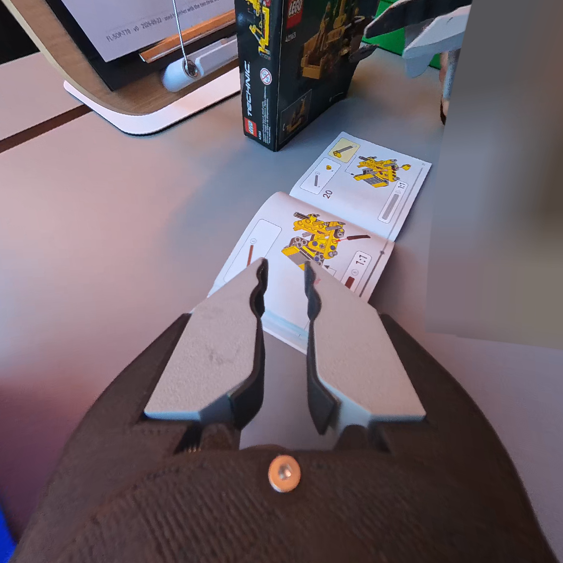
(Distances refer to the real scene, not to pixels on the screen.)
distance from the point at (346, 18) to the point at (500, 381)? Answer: About 328 millimetres.
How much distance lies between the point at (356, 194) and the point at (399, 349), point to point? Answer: About 195 millimetres.
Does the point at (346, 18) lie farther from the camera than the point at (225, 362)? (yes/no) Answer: Yes.
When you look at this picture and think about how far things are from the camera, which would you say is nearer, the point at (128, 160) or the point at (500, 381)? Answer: The point at (500, 381).
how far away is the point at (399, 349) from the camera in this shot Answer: About 80 millimetres.
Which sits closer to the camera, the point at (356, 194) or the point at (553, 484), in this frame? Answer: The point at (553, 484).
